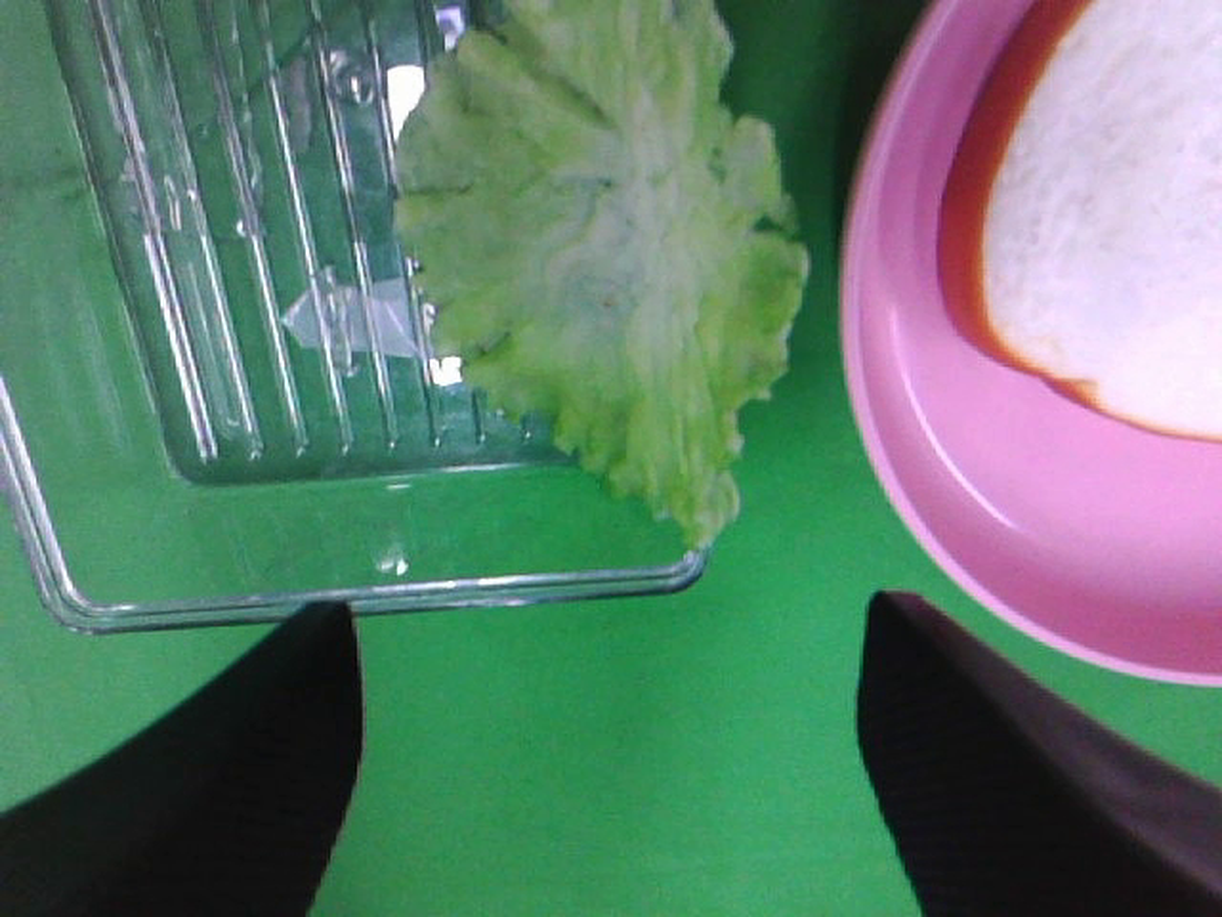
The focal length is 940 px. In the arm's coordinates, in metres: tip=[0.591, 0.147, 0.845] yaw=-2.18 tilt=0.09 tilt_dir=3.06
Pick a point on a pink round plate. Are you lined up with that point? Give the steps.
Pink round plate: pixel (1075, 520)
Spot straight below the gripper: (581, 369)
Error right in the image ≈ 0.122 m
Error up in the image ≈ -0.040 m
Image right, in the arm's axes = (cos(yaw), sin(yaw)) = (cos(-2.18), sin(-2.18)) = (-0.572, -0.820)
Image up, in the arm's axes = (-sin(yaw), cos(yaw)) = (0.820, -0.572)
Move = error right · image right + error up · image up = 0.122 · (-0.572, -0.820) + (-0.040) · (0.820, -0.572) = (-0.103, -0.077) m
Target = tip + move = (0.591, 0.147) + (-0.103, -0.077) = (0.488, 0.070) m
Distance to move = √((-0.103)² + (-0.077)²) = 0.129 m
Lined up (within 0.02 m)? 0.129 ≥ 0.02, so no
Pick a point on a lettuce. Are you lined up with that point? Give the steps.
Lettuce: pixel (596, 220)
Spot straight below the gripper: (581, 369)
Error right in the image ≈ 0.002 m
Error up in the image ≈ 0.033 m
Image right, in the arm's axes = (cos(yaw), sin(yaw)) = (cos(-2.18), sin(-2.18)) = (-0.572, -0.820)
Image up, in the arm's axes = (-sin(yaw), cos(yaw)) = (0.820, -0.572)
Move = error right · image right + error up · image up = 0.002 · (-0.572, -0.820) + 0.033 · (0.820, -0.572) = (0.026, -0.021) m
Target = tip + move = (0.591, 0.147) + (0.026, -0.021) = (0.617, 0.126) m
Distance to move = √(0.026² + (-0.021)²) = 0.033 m
Lined up (within 0.02 m)? 0.033 ≥ 0.02, so no
